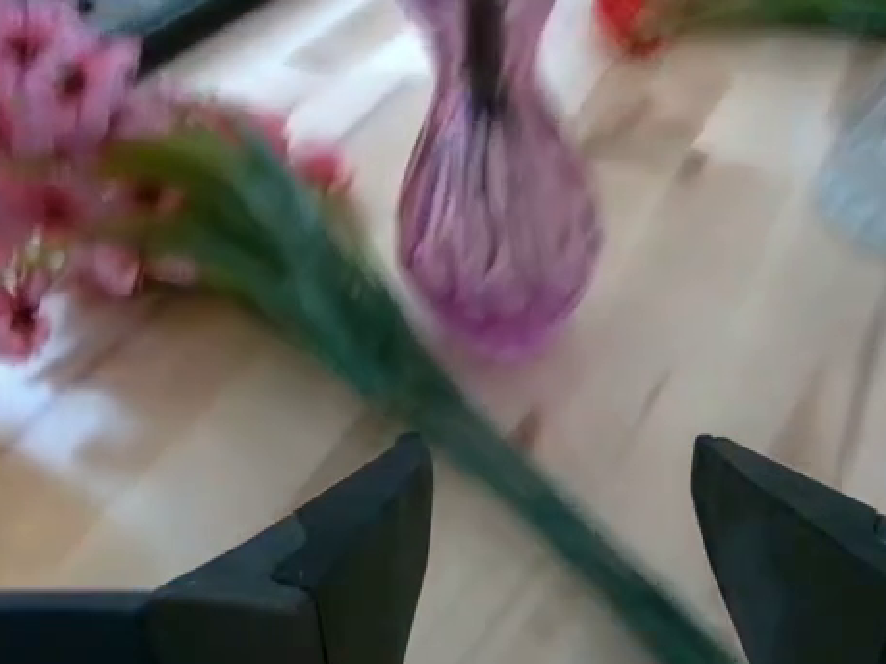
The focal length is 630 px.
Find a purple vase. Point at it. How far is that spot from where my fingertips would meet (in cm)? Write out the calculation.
Where the fingertips would meet: pixel (566, 461), depth ≈ 11.0 cm
Purple vase: pixel (494, 212), depth ≈ 16.3 cm
Ahead = object depth - fingertip depth = 16.3 - 11.0 = 5.3 cm
Right of the fingertips ≈ -1.4 cm
Down from the fingertips ≈ -5.5 cm
Total distance = √(ahead² + right² + down²) = √(5.3² + (-1.4)² + (-5.5)²) = 7.8 cm
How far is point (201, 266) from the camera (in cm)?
18.4
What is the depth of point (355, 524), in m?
0.072
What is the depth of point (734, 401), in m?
0.182
